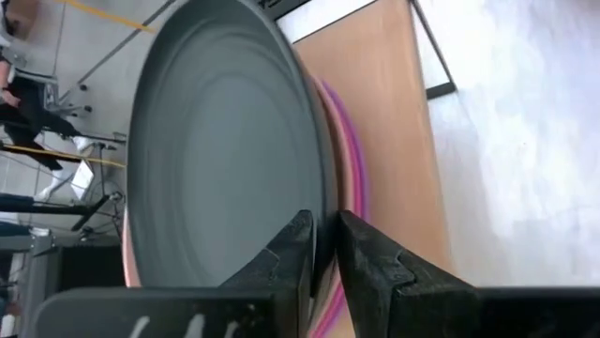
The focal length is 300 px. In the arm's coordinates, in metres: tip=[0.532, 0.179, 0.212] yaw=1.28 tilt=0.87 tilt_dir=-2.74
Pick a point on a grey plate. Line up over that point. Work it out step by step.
Grey plate: pixel (216, 141)
Going straight down, the gripper lands at: (453, 245)
Offset right in the image ≈ -0.081 m
Offset up in the image ≈ 0.055 m
Image right, in the arm's axes = (cos(yaw), sin(yaw)) = (cos(1.28), sin(1.28)) = (0.287, 0.958)
Image up, in the arm's axes = (-sin(yaw), cos(yaw)) = (-0.958, 0.287)
Move = offset right · image right + offset up · image up = -0.081 · (0.287, 0.958) + 0.055 · (-0.958, 0.287) = (-0.076, -0.062) m
Target = tip + move = (0.532, 0.179) + (-0.076, -0.062) = (0.456, 0.117) m
Distance to move = √((-0.076)² + (-0.062)²) = 0.098 m
Already lined up (within 0.02 m)? 0.098 ≥ 0.02, so no
